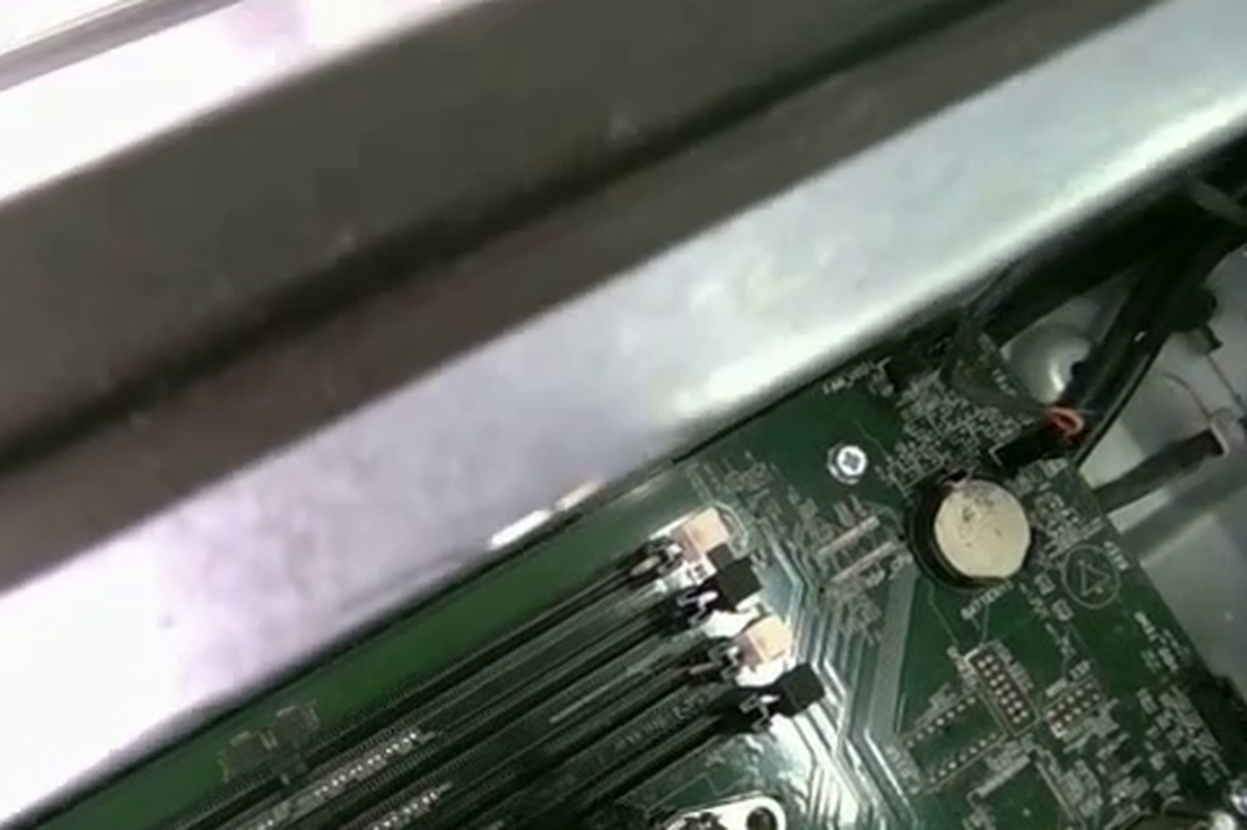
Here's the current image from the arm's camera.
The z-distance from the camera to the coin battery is twenty centimetres.
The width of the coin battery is two centimetres.
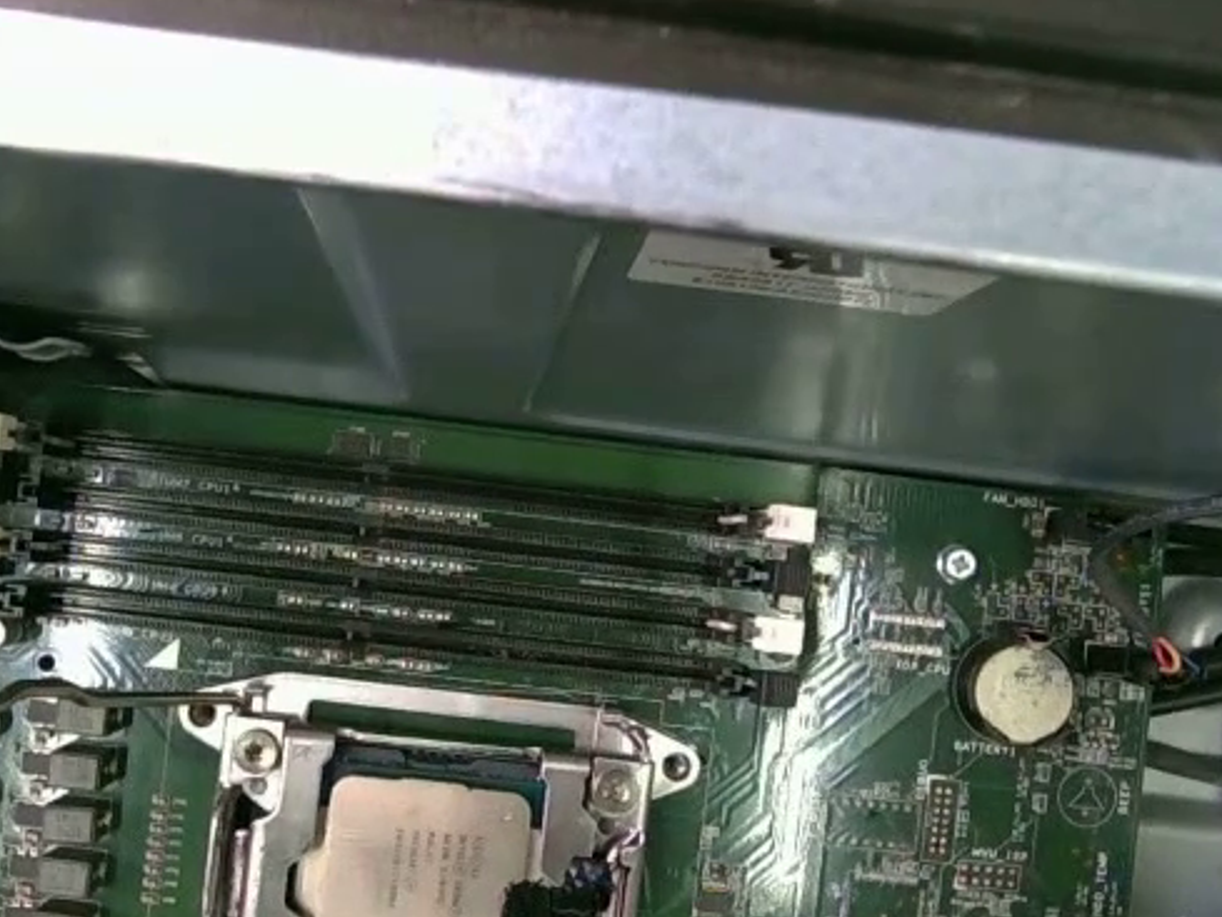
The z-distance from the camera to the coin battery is twenty centimetres.
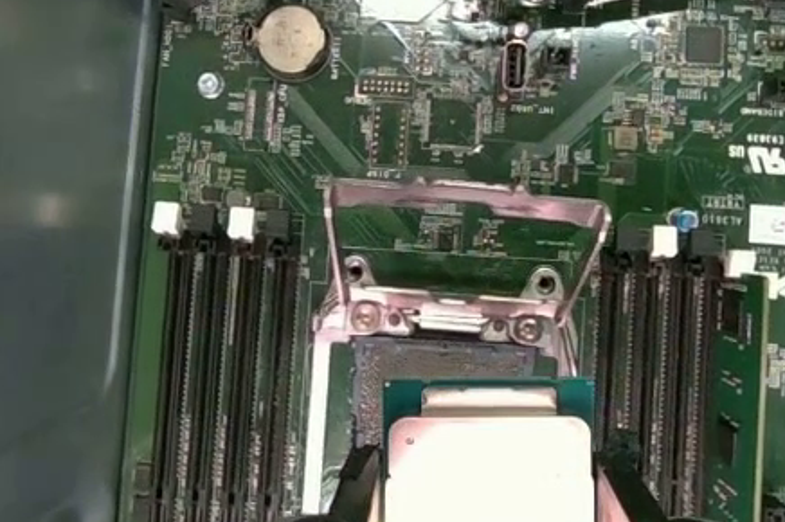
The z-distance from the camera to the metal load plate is twenty-one centimetres.
